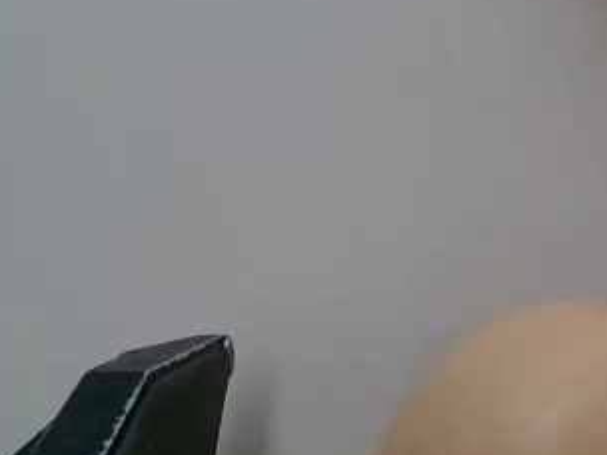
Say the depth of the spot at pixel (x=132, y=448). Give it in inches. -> Roughly 2.7 inches from the viewpoint.
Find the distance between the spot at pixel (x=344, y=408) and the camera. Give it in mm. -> 115 millimetres or so.
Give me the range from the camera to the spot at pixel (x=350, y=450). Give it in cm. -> Depth: 11.2 centimetres.
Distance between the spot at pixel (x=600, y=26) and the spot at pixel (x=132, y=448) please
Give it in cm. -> Around 12.4 centimetres, point to point.
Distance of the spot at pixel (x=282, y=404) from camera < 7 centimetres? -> no
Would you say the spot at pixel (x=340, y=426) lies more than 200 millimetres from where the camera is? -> no
